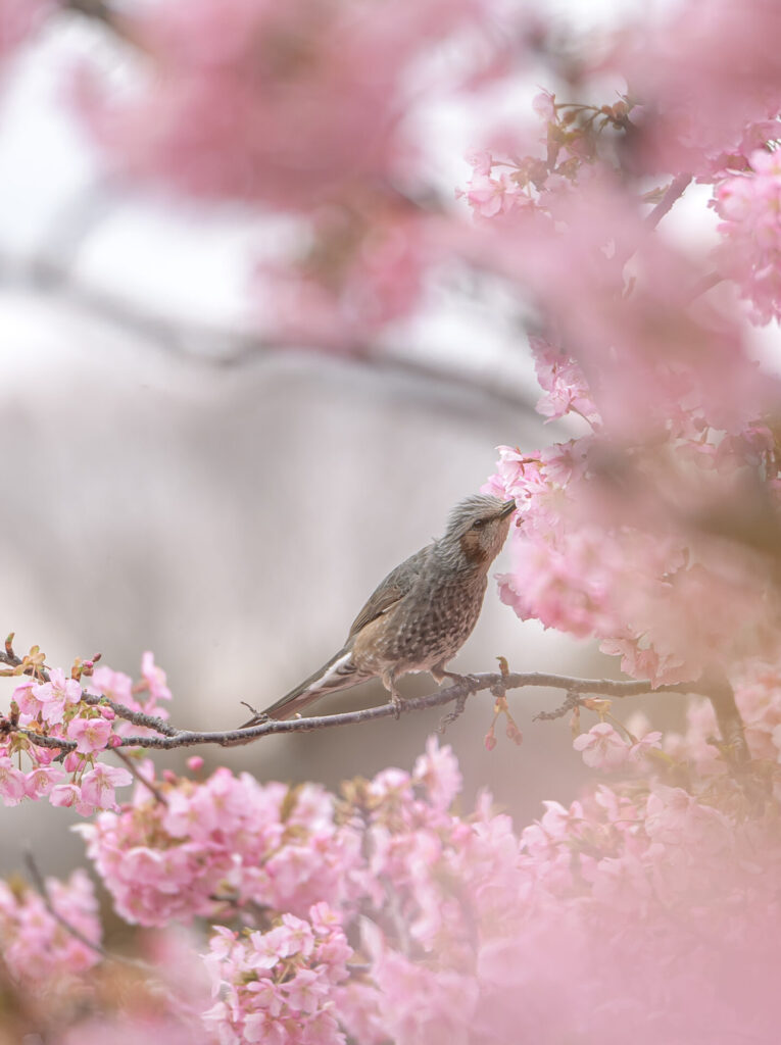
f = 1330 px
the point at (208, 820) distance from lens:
94.5 cm
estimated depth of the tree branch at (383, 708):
87.6 cm
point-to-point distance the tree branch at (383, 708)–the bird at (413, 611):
23.3 cm
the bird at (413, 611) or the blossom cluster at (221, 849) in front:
The blossom cluster
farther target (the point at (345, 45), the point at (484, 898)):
The point at (484, 898)
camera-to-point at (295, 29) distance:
58.3 cm
